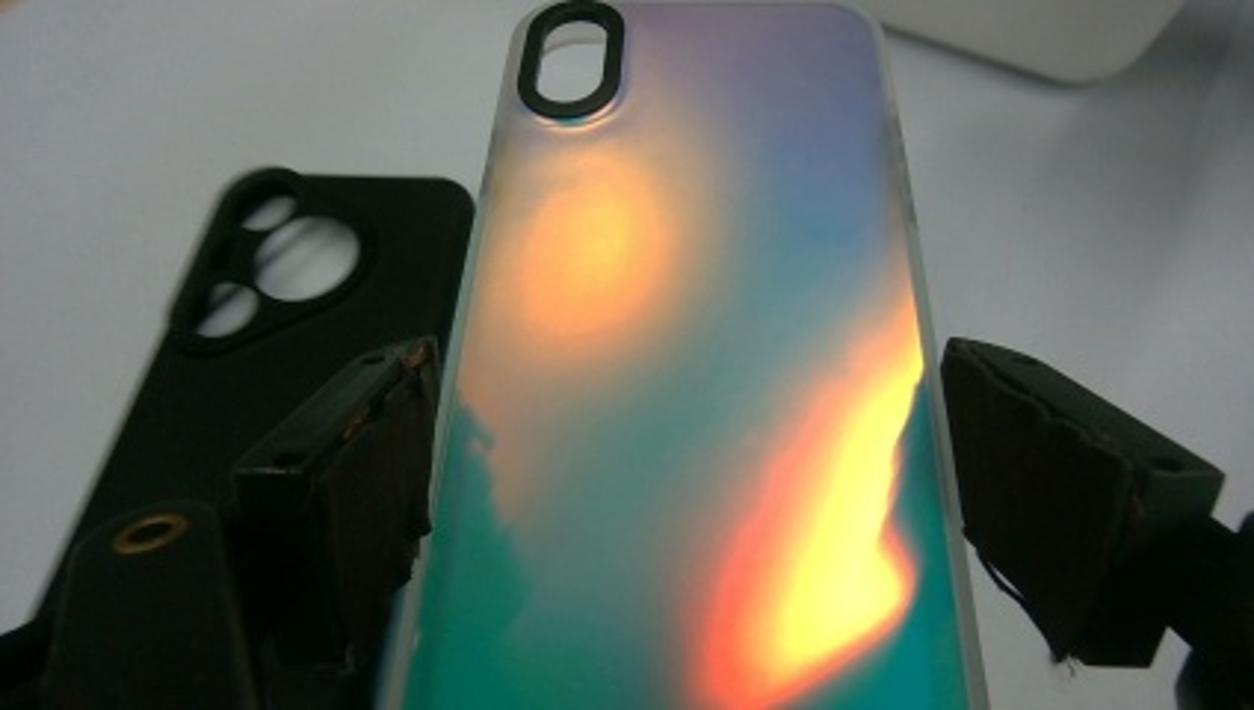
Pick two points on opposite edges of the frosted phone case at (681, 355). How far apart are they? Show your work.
True span ≈ 6.4 cm
Edge pixels: (452, 354), (923, 357)
Span in the image = √((923 − 452)² + (357 − 354)²) = 471 px
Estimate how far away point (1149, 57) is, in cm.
21.4
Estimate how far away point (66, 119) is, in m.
0.23
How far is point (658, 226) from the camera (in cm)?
9.5
